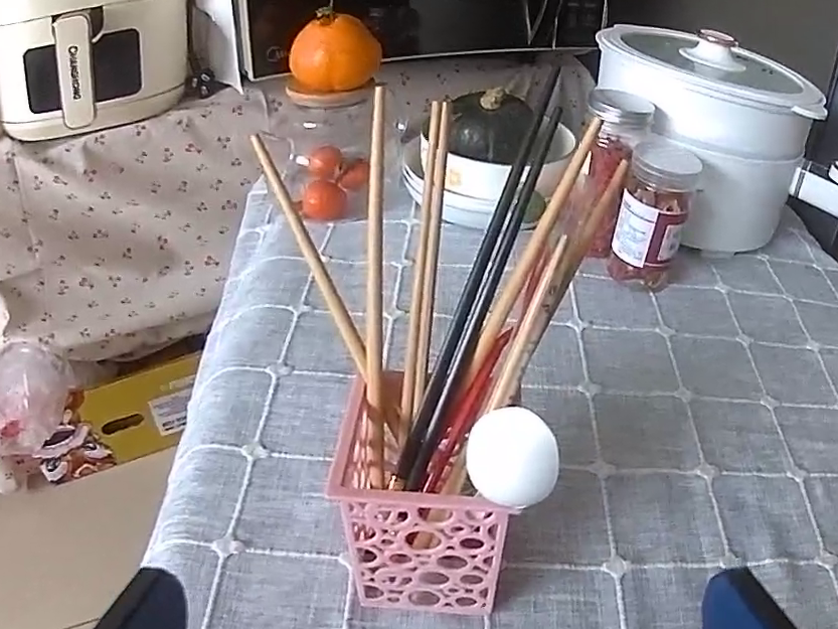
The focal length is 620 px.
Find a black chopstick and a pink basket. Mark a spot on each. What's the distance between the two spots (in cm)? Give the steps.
Black chopstick: at (505, 227), depth ≈ 25.2 cm
Pink basket: at (421, 549), depth ≈ 26.5 cm
Gap in the image plane ≈ 14.2 cm
Depth gap = 26.5 − 25.2 = 1.3 cm
Straight-line distance = √(gap in the image plane² + depth gap²) = √(14.2² + 1.3²) = 14.3 cm
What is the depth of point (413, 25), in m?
0.586
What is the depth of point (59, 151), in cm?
52.7
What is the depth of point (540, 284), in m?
0.262
